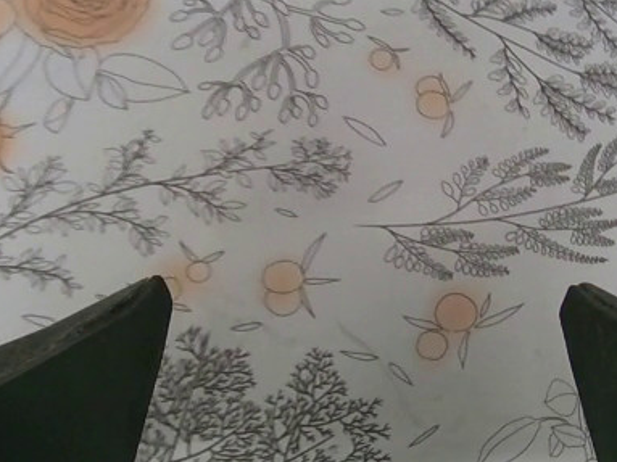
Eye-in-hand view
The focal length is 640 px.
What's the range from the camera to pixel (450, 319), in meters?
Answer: Approximately 0.170 meters.
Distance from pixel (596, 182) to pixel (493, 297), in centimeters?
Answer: Best guess: 4.6 centimeters.
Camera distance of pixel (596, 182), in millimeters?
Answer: Somewhere near 177 millimeters.
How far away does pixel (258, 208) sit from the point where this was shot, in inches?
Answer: About 7.0 inches from the camera.
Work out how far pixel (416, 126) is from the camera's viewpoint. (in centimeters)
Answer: That's 18.1 centimeters.
